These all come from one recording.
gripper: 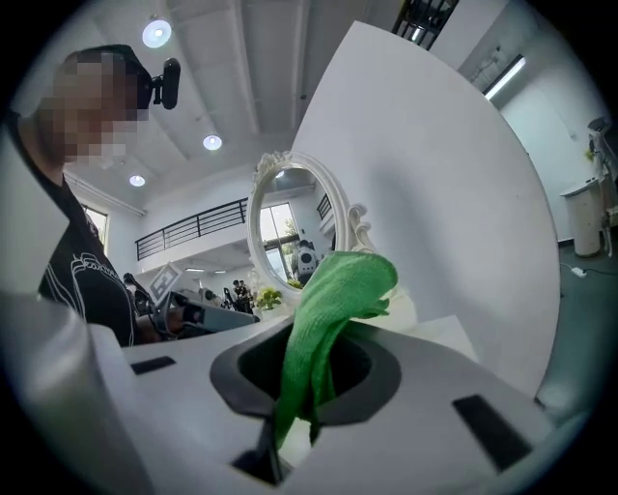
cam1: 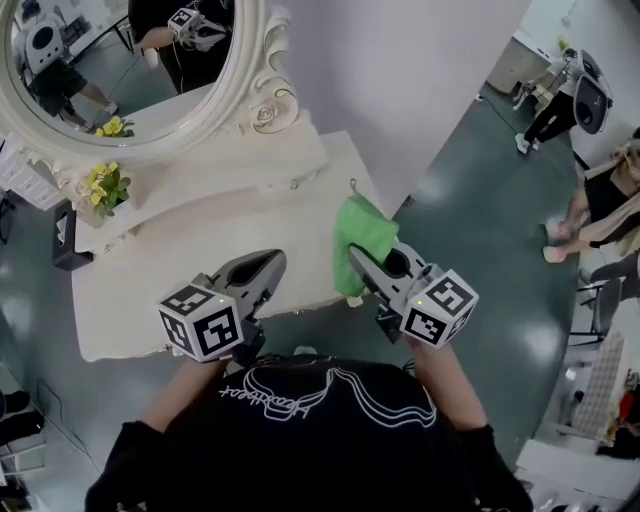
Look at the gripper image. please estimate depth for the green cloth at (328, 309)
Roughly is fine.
74 millimeters
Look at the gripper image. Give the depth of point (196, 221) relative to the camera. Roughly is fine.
3894 millimeters
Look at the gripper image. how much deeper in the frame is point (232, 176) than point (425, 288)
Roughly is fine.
3907 millimeters
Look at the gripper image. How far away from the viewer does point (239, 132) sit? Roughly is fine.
3695 millimeters
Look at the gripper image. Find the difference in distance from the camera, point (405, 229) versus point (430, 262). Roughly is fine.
48 millimeters
